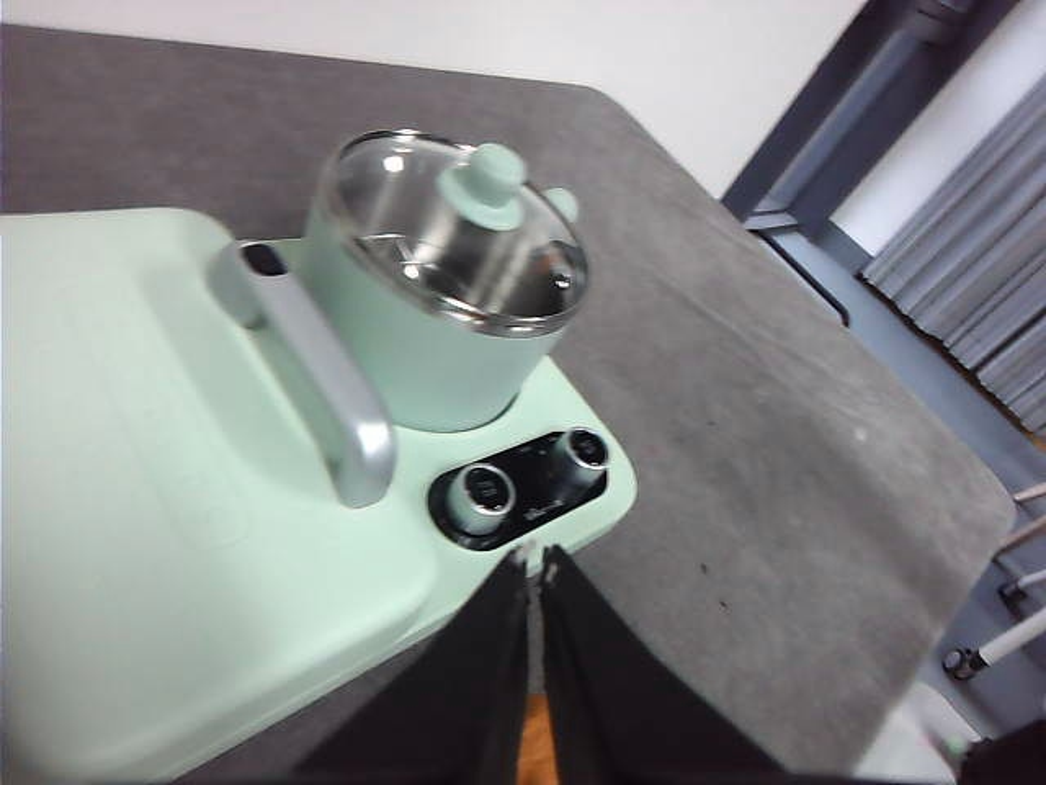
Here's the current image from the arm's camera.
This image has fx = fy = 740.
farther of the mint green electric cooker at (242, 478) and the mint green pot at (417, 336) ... The mint green pot.
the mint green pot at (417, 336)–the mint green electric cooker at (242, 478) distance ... 0.105 m.
